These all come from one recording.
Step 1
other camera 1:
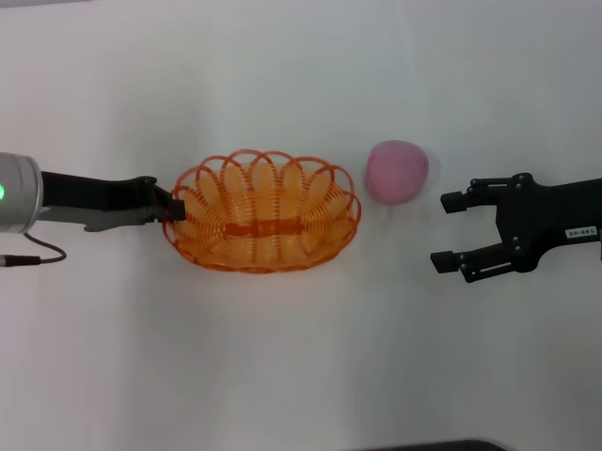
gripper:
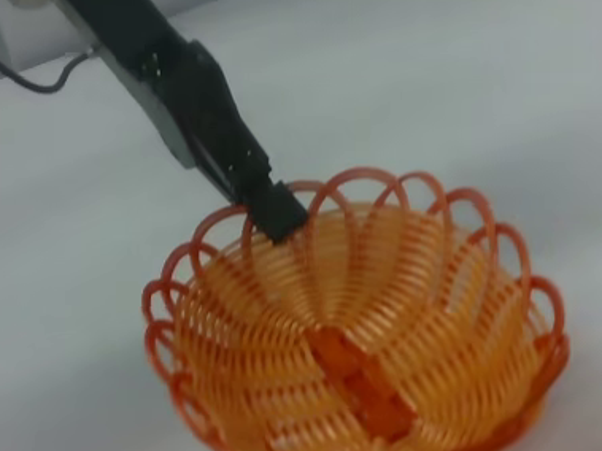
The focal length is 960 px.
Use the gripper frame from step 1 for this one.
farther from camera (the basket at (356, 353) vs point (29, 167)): Point (29, 167)
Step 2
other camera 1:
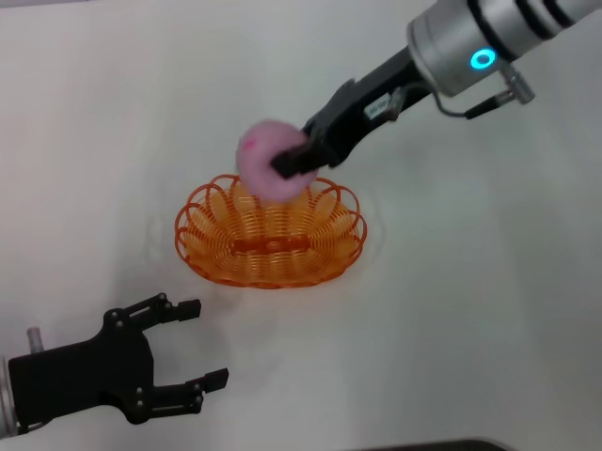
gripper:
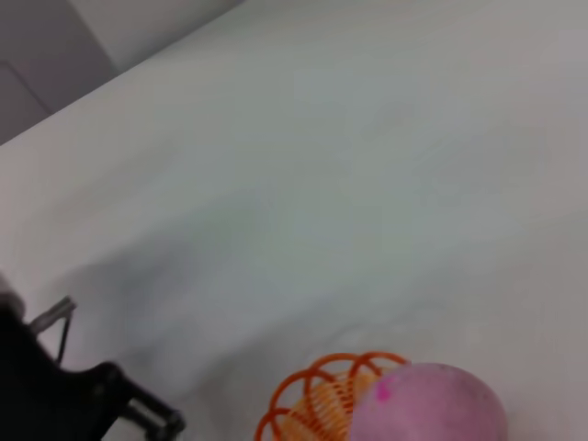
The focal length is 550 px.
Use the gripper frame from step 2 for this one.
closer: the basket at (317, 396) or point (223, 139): The basket at (317, 396)
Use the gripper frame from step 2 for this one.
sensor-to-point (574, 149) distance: 39 centimetres
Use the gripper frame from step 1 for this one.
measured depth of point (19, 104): 75 centimetres
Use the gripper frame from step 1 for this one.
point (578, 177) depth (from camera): 47 centimetres
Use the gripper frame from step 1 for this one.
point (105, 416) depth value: 40 centimetres
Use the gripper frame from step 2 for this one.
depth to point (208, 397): 36 centimetres
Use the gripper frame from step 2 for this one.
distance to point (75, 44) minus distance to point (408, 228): 58 centimetres
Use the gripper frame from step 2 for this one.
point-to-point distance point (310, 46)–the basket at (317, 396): 39 centimetres
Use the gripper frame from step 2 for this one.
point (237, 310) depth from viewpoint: 39 centimetres
